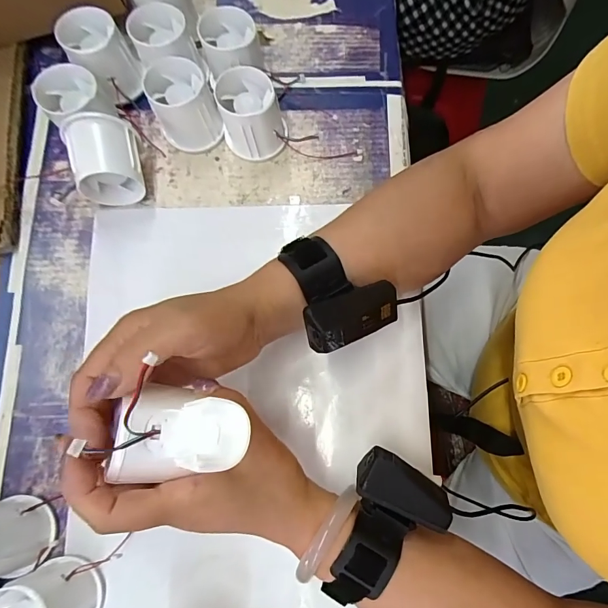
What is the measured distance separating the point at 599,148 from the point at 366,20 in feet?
1.095

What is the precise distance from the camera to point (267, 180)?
39.9 cm

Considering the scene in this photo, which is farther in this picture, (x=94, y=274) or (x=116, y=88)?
(x=116, y=88)

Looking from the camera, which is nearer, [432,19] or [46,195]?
[46,195]

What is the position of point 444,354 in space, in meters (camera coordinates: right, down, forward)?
(0.186, 0.068, 0.477)

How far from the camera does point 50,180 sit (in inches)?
16.49

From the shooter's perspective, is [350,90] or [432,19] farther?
[432,19]

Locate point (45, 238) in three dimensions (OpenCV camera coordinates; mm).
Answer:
(-226, -52, 402)

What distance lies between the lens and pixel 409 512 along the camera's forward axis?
9.09 inches

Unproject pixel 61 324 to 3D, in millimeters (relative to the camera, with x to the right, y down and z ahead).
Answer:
(-205, 24, 374)

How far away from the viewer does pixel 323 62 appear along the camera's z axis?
0.442 meters

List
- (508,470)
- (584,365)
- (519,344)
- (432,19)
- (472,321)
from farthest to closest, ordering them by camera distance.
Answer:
1. (432,19)
2. (472,321)
3. (508,470)
4. (519,344)
5. (584,365)

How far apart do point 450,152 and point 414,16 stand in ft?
1.650

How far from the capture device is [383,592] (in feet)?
0.689

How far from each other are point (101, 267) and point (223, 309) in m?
0.189

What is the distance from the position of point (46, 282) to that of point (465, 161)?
1.215 ft

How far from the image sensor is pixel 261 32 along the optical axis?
0.460m

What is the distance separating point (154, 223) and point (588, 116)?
13.55 inches

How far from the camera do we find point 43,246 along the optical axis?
1.309 ft

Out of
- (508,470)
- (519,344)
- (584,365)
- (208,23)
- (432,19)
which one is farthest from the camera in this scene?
(432,19)

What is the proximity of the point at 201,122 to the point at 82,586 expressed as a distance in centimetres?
38.7

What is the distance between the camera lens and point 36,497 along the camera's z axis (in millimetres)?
320

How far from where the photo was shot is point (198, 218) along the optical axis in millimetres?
392
